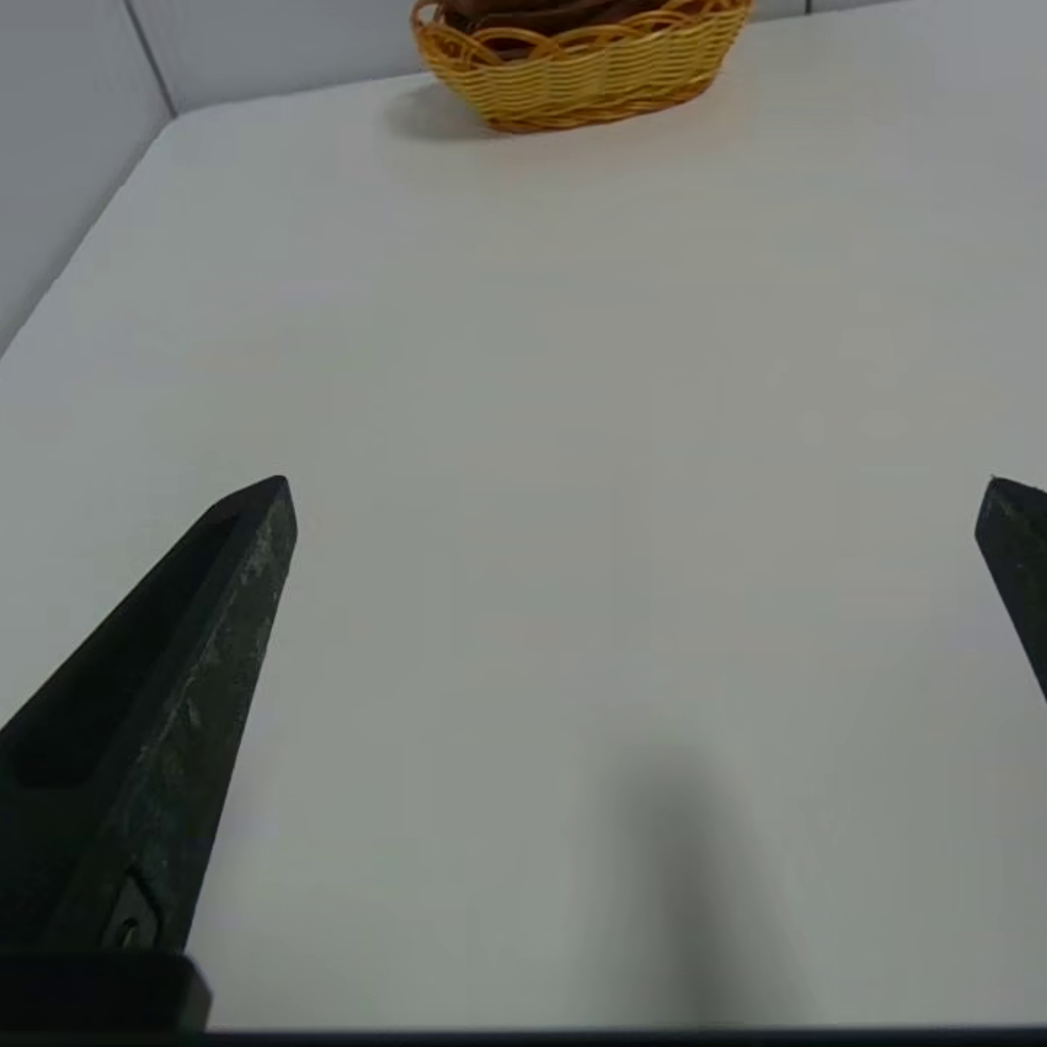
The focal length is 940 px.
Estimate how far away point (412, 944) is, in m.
0.197
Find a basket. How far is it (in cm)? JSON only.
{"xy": [594, 74], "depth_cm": 45.2}
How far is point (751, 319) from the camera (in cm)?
34.2
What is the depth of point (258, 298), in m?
0.404
